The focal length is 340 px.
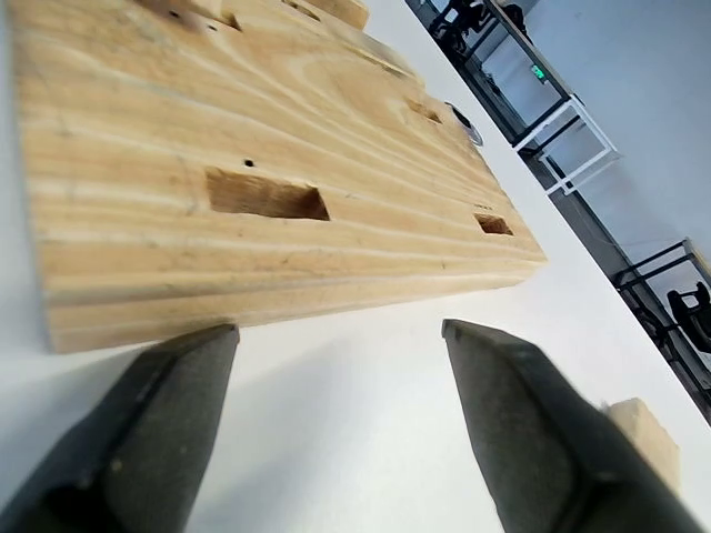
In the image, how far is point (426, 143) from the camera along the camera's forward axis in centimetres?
19.8

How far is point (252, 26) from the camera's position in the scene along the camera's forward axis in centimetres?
14.2

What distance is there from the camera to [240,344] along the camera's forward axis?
0.345ft

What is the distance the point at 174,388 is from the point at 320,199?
7.1 centimetres

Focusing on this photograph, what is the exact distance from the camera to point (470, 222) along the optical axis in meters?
0.179

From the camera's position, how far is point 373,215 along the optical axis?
125mm

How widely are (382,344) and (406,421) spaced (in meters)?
0.031

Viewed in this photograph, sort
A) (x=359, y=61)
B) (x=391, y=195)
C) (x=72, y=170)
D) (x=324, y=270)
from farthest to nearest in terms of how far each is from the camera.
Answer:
(x=359, y=61) > (x=391, y=195) > (x=324, y=270) > (x=72, y=170)

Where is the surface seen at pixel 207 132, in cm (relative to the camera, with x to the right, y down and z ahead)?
(-4.0, -4.3, 9.3)

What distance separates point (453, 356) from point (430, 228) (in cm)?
7.2

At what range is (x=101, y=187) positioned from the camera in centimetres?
7.1

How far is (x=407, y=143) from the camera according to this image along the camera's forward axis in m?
0.180

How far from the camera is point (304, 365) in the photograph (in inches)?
4.53

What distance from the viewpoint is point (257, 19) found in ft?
0.489

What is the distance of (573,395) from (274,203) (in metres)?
0.094

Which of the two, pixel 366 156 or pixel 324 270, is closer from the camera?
pixel 324 270

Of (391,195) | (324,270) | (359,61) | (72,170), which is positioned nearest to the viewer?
(72,170)

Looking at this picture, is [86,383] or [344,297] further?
[344,297]

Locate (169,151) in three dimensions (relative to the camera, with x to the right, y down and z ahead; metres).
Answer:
(-0.045, -0.034, 0.083)

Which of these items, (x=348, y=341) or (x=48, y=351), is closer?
(x=48, y=351)

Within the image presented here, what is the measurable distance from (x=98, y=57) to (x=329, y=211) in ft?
0.231

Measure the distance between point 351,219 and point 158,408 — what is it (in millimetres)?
79

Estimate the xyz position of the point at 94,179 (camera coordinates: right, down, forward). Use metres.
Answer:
(-0.054, -0.023, 0.070)
